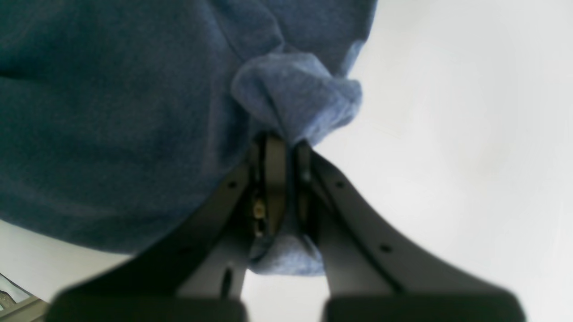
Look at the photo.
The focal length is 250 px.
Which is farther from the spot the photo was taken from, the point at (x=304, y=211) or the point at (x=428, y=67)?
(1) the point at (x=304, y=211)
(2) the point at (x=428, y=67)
2

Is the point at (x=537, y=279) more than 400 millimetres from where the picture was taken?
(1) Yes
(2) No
2

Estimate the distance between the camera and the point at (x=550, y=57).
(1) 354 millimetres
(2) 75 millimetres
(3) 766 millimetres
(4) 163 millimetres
4

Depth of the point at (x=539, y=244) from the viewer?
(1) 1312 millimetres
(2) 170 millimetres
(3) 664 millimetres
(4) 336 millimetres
2

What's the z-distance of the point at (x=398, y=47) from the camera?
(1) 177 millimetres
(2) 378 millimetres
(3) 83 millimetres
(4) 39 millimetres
1

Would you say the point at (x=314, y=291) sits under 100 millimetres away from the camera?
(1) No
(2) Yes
1

